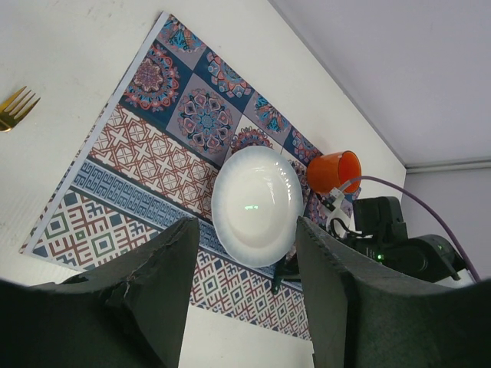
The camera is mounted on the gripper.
[request] Tell me how long the orange cup is, end to end.
1) 246mm 2) 170mm 3) 81mm 4) 117mm
[reply] 4) 117mm
[request] If I'm looking through this camera, how far away is the green-handled gold fork?
1) 340mm 2) 74mm 3) 34mm 4) 158mm
[reply] 1) 340mm
[request] How far into the scene is the plate, counting from the camera?
1) 1057mm 2) 2019mm 3) 553mm
[reply] 3) 553mm
[request] depth of the orange cup
1) 3904mm 2) 1128mm 3) 2099mm 4) 606mm
[reply] 4) 606mm
